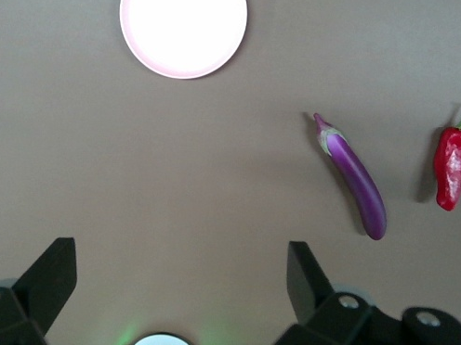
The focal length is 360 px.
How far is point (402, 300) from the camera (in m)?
0.668
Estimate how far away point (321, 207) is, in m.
0.640
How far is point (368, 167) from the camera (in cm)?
62.2
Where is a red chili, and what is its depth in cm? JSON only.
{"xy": [456, 140], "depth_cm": 57.4}
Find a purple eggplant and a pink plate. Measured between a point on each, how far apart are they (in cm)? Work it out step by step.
Purple eggplant: pixel (333, 141), depth ≈ 57.7 cm
Pink plate: pixel (184, 6), depth ≈ 57.2 cm
Offset in the image plane ≈ 32.2 cm
Depth offset = 57.7 - 57.2 = 0.5 cm
Distance = sqrt(offset in the image plane^2 + depth offset^2) = sqrt(32.2^2 + 0.5^2) = 32.2 cm
